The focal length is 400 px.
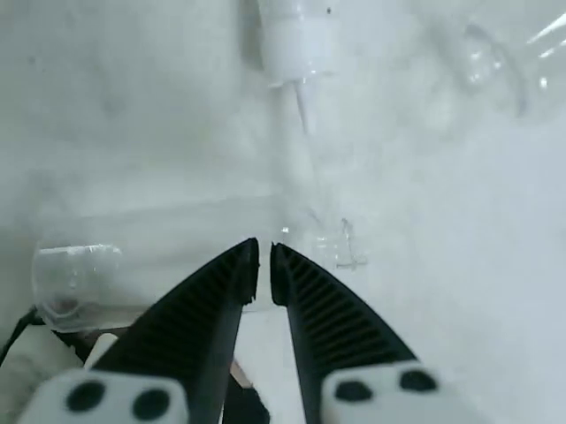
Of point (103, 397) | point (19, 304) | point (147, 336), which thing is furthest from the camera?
point (19, 304)

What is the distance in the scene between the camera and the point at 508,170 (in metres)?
0.16

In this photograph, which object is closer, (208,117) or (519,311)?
(208,117)

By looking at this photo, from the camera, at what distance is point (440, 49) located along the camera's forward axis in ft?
0.46

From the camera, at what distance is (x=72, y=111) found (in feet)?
0.49

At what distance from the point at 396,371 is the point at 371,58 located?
0.11 m

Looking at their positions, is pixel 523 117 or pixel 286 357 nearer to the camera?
pixel 523 117

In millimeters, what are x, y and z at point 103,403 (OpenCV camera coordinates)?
(-32, 33, 69)

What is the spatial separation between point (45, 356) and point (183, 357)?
0.13 meters

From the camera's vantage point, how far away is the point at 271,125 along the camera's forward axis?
151 mm

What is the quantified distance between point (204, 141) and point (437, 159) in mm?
91

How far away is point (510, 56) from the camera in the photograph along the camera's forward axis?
0.14 m

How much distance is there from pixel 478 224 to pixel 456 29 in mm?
79

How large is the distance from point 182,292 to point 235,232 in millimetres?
65

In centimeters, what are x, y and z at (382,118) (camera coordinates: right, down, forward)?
(3.5, -3.5, 15.1)

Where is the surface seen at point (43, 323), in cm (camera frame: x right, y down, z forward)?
(-11.5, 5.2, 18.7)

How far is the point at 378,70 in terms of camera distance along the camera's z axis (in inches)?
5.66

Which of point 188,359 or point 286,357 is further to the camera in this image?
point 286,357

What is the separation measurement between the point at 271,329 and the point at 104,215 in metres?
0.09

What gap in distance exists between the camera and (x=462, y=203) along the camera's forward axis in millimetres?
166

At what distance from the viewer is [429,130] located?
15.3 cm

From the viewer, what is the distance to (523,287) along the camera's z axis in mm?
182

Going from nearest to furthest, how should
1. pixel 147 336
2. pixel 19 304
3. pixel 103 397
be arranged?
1. pixel 103 397
2. pixel 147 336
3. pixel 19 304
